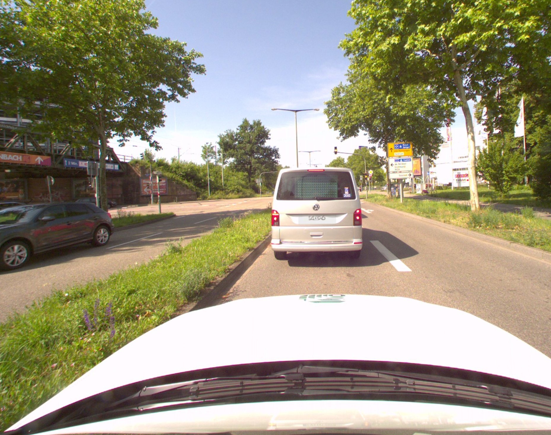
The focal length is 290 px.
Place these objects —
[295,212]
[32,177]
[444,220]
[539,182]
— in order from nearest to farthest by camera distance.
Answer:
[295,212] < [444,220] < [539,182] < [32,177]

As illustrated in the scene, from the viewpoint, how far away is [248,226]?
9012 mm

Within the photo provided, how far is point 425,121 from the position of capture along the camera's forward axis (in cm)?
2199

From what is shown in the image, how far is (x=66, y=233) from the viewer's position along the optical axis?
886 cm

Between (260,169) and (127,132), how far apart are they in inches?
2194

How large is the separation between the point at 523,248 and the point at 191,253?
23.6 ft

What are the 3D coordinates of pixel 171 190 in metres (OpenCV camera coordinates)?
(-16.93, -4.68, 50.58)

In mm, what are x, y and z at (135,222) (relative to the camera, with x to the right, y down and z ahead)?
(-7196, 177, 16524)

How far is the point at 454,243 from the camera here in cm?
694

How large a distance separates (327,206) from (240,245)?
7.52 ft

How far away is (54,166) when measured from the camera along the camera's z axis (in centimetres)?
3682

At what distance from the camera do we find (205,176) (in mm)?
60391

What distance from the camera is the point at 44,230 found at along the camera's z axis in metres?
8.42

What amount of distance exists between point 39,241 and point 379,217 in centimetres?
1210

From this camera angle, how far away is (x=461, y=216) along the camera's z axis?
35.0 feet

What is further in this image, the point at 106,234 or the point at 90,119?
the point at 90,119

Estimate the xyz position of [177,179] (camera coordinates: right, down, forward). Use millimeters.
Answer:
(-16225, -6635, 51518)

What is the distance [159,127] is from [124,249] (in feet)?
47.1

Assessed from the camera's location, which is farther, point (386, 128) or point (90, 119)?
point (386, 128)

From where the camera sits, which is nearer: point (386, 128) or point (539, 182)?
point (539, 182)

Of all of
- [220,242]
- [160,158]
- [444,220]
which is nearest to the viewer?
[220,242]

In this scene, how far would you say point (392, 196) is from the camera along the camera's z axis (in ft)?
84.4

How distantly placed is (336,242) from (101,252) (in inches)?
273
